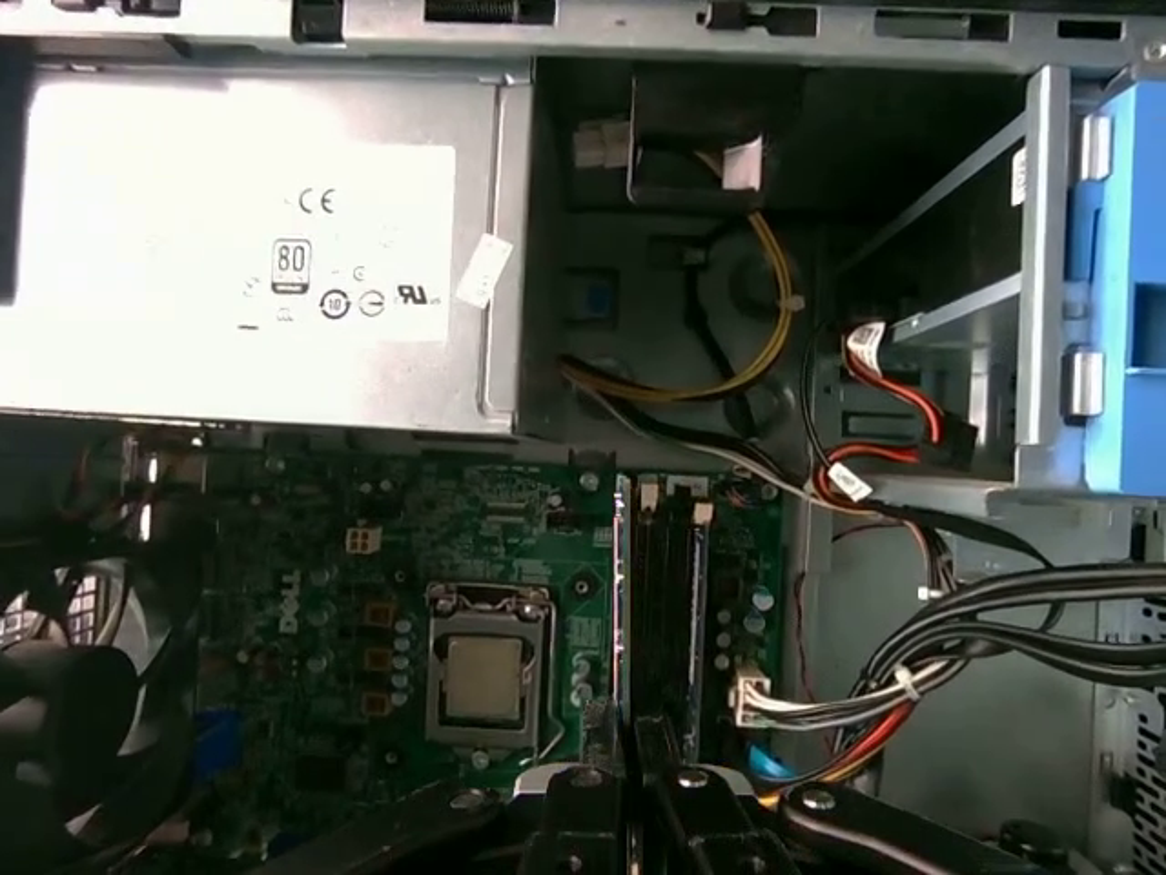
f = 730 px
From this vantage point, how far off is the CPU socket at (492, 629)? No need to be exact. 29 centimeters.
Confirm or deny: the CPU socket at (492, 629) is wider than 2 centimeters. Yes.
